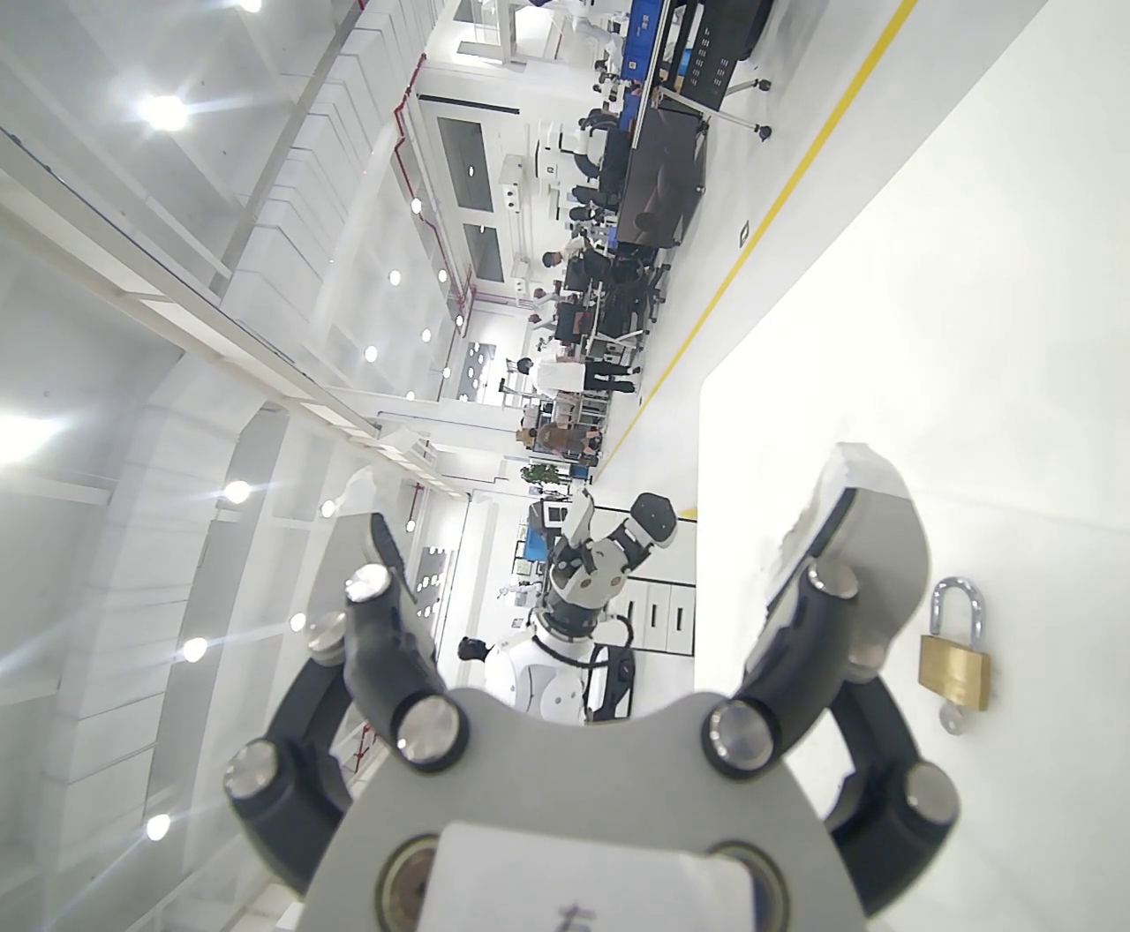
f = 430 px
(1) Depth to the padlock, please.
Solution: approx. 25.2 centimetres
(2) Determine the physical width of the padlock.
Solution: approx. 3.5 centimetres
(3) What length does the padlock have?
Solution: approx. 7.9 centimetres
